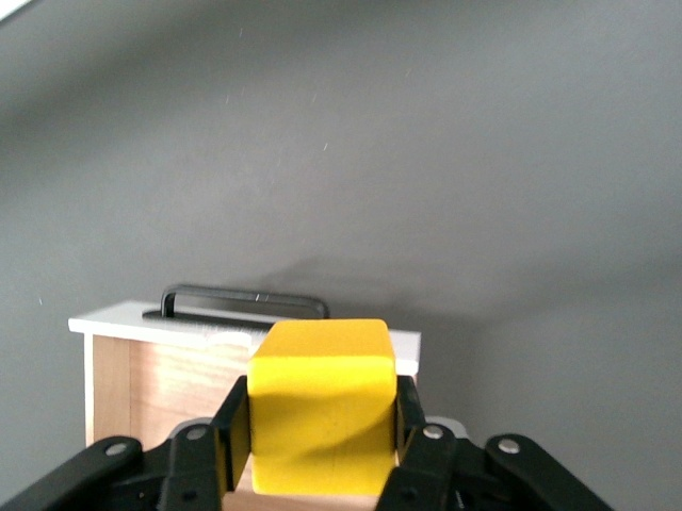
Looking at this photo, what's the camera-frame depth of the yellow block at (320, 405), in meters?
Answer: 0.137
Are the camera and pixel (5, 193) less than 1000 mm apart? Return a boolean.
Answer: True
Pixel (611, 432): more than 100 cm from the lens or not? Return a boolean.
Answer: False
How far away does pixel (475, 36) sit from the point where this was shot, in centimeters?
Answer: 42.5
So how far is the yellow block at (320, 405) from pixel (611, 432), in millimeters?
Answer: 493
